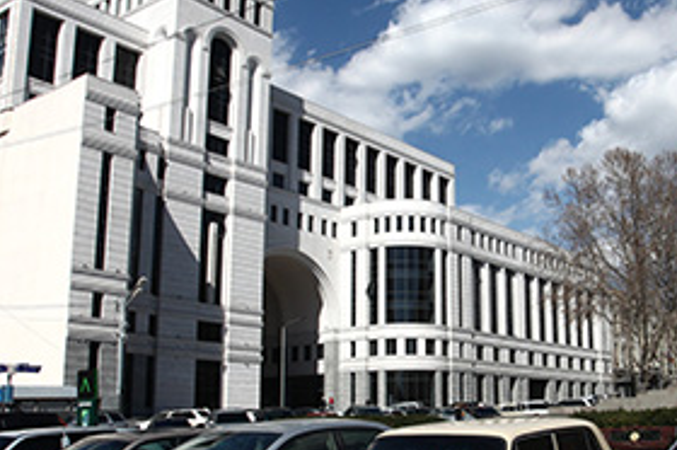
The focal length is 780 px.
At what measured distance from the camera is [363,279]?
75405mm

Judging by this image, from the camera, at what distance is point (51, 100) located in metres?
55.7

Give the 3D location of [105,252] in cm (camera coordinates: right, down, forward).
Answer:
(-1422, 198, 5332)

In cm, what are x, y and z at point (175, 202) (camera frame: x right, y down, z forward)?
(-1122, -143, 5998)

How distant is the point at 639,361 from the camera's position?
38.4 m

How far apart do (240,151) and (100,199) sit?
1488 centimetres

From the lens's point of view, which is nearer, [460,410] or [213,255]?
[460,410]

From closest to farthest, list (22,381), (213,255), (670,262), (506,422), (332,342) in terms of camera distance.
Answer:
(506,422) < (670,262) < (22,381) < (213,255) < (332,342)

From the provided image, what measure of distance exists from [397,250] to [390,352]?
979 centimetres

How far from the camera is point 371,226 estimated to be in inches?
3034

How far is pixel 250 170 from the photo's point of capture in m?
65.8

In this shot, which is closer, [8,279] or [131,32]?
[8,279]

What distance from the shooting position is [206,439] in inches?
332

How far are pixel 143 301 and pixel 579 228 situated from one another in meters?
31.6

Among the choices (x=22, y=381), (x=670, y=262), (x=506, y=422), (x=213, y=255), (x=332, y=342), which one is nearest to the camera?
(x=506, y=422)

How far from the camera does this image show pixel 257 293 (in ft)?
212

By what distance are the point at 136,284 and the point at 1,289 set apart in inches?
309

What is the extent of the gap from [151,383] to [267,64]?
28706 mm

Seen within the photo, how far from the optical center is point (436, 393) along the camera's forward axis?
7210cm

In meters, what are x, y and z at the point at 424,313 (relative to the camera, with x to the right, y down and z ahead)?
(8.33, 8.52, 74.23)

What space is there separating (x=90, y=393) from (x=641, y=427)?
64.5 ft

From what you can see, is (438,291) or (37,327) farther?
(438,291)

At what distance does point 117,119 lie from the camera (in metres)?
55.1
